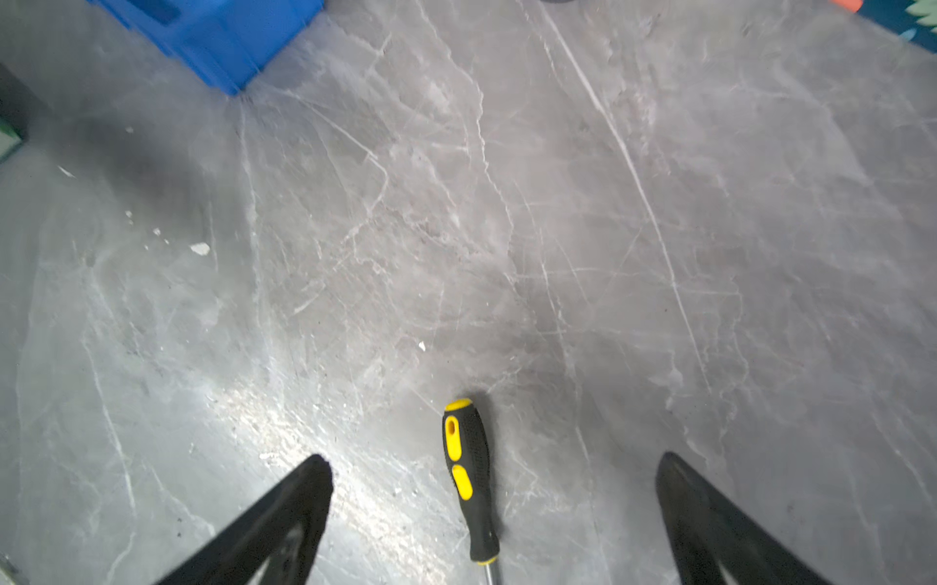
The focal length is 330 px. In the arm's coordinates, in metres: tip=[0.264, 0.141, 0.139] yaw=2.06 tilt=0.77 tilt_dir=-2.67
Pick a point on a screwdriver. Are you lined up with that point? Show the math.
Screwdriver: at (466, 471)
Where the gripper would land if lowered vertically: (481, 428)
Gap right in the picture ~ -0.009 m
Gap up in the picture ~ -0.020 m
Picture right, in the arm's axes = (cos(yaw), sin(yaw)) = (cos(2.06), sin(2.06)) = (-0.470, 0.883)
Picture up, in the arm's axes = (-sin(yaw), cos(yaw)) = (-0.883, -0.470)
Move = gap right * picture right + gap up * picture up = -0.009 * (-0.470, 0.883) + (-0.020) * (-0.883, -0.470) = (0.022, 0.001) m
Target = tip + move = (0.264, 0.141) + (0.022, 0.001) = (0.286, 0.142) m
Length of the move = sqrt(0.022**2 + 0.001**2) = 0.022 m
Lined up (within 0.02 m)? 0.022 >= 0.02, so no
